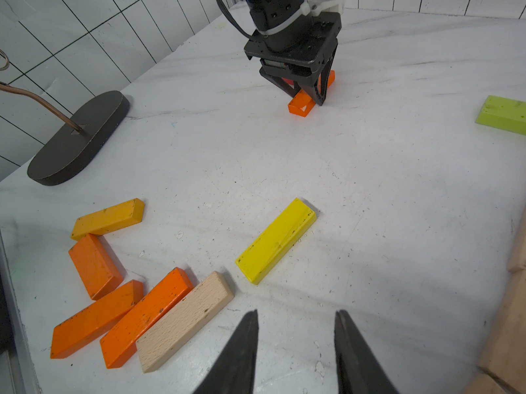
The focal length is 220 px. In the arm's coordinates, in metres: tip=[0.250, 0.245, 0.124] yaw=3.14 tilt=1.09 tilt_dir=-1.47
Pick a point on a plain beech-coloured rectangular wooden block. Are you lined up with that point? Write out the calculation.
Plain beech-coloured rectangular wooden block: at (211, 296)
Spot straight below the gripper: (322, 343)
Error right in the image ≈ -0.100 m
Error up in the image ≈ 0.034 m
Image right, in the arm's axes = (cos(yaw), sin(yaw)) = (cos(3.14), sin(3.14)) = (-1.000, 0.002)
Image up, in the arm's axes = (-sin(yaw), cos(yaw)) = (-0.002, -1.000)
Move = error right × image right + error up × image up = -0.100 × (-1.000, 0.002) + 0.034 × (-0.002, -1.000) = (0.100, -0.034) m
Target = tip + move = (0.250, 0.245) + (0.100, -0.034) = (0.350, 0.211) m
Distance to move = √(0.100² + (-0.034)²) = 0.106 m
Lined up (within 0.02 m)? 0.106 ≥ 0.02, so no
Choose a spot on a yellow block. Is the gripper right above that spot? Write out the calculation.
Yellow block: at (283, 233)
Spot straight below the gripper: (322, 343)
Error right in the image ≈ -0.032 m
Error up in the image ≈ 0.087 m
Image right, in the arm's axes = (cos(yaw), sin(yaw)) = (cos(3.14), sin(3.14)) = (-1.000, 0.002)
Image up, in the arm's axes = (-sin(yaw), cos(yaw)) = (-0.002, -1.000)
Move = error right × image right + error up × image up = -0.032 × (-1.000, 0.002) + 0.087 × (-0.002, -1.000) = (0.032, -0.087) m
Target = tip + move = (0.250, 0.245) + (0.032, -0.087) = (0.282, 0.158) m
Distance to move = √(0.032² + (-0.087)²) = 0.093 m
Lined up (within 0.02 m)? 0.093 ≥ 0.02, so no
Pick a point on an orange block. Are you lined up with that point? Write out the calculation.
Orange block: at (174, 288)
Spot straight below the gripper: (322, 343)
Error right in the image ≈ -0.143 m
Error up in the image ≈ 0.043 m
Image right, in the arm's axes = (cos(yaw), sin(yaw)) = (cos(3.14), sin(3.14)) = (-1.000, 0.002)
Image up, in the arm's axes = (-sin(yaw), cos(yaw)) = (-0.002, -1.000)
Move = error right × image right + error up × image up = -0.143 × (-1.000, 0.002) + 0.043 × (-0.002, -1.000) = (0.143, -0.043) m
Target = tip + move = (0.250, 0.245) + (0.143, -0.043) = (0.393, 0.202) m
Distance to move = √(0.143² + (-0.043)²) = 0.149 m
Lined up (within 0.02 m)? 0.149 ≥ 0.02, so no
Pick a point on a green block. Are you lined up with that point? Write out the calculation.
Green block: at (524, 118)
Spot straight below the gripper: (322, 343)
Error right in the image ≈ 0.223 m
Error up in the image ≈ 0.181 m
Image right, in the arm's axes = (cos(yaw), sin(yaw)) = (cos(3.14), sin(3.14)) = (-1.000, 0.002)
Image up, in the arm's axes = (-sin(yaw), cos(yaw)) = (-0.002, -1.000)
Move = error right × image right + error up × image up = 0.223 × (-1.000, 0.002) + 0.181 × (-0.002, -1.000) = (-0.223, -0.181) m
Target = tip + move = (0.250, 0.245) + (-0.223, -0.181) = (0.027, 0.064) m
Distance to move = √((-0.223)² + (-0.181)²) = 0.287 m
Lined up (within 0.02 m)? 0.287 ≥ 0.02, so no
